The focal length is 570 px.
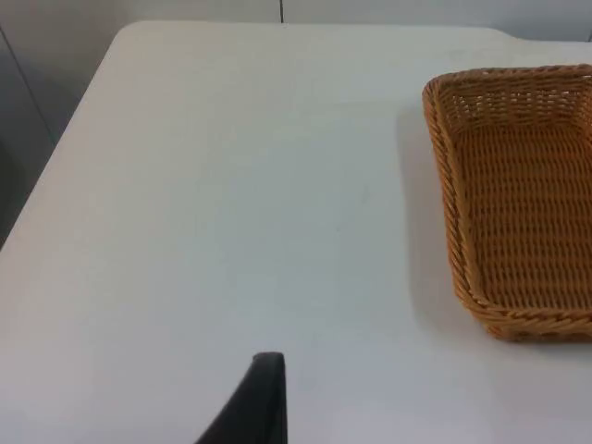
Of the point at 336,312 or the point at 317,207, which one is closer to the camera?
the point at 336,312

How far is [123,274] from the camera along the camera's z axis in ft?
1.613

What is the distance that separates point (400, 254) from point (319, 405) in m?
0.154

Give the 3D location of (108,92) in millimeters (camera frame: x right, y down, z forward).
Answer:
(-222, -163, 666)

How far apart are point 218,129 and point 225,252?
17.2 centimetres

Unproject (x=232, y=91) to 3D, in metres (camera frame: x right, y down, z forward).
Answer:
(-0.078, -0.164, 0.659)

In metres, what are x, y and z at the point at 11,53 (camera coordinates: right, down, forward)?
(-0.404, -0.251, 0.802)

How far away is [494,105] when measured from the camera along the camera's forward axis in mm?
578

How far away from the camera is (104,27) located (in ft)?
2.528

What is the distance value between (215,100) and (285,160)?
5.19 inches

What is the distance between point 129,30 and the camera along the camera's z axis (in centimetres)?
75.4

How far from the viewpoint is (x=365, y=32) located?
72.6 cm

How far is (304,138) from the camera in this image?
23.60 inches

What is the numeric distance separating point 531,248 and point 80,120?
483 millimetres

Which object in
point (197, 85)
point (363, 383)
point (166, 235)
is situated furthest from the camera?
point (197, 85)

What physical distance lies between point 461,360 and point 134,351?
250mm

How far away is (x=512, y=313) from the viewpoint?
1.254 ft

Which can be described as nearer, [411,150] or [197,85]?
[411,150]

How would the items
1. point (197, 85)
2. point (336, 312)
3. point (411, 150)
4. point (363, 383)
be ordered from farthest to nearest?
point (197, 85) > point (411, 150) > point (336, 312) > point (363, 383)

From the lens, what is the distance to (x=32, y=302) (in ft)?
1.560

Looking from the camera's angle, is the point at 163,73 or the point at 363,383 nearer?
the point at 363,383

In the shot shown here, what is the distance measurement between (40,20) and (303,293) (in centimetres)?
56.3

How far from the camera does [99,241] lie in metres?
0.516
